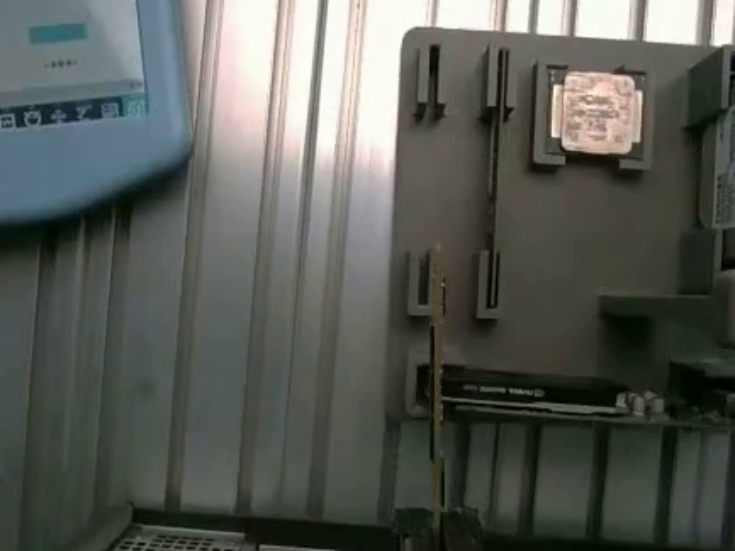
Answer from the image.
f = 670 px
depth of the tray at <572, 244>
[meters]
Around 0.366 meters.

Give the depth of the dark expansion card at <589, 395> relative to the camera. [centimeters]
Maybe 29.5 centimeters.

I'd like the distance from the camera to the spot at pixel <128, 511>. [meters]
Depth: 0.362 meters.

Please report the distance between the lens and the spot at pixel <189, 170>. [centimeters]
Around 37.6 centimeters.

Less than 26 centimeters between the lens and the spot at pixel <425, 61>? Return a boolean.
False

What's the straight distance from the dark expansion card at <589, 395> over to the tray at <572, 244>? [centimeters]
Approximately 10.2 centimeters.

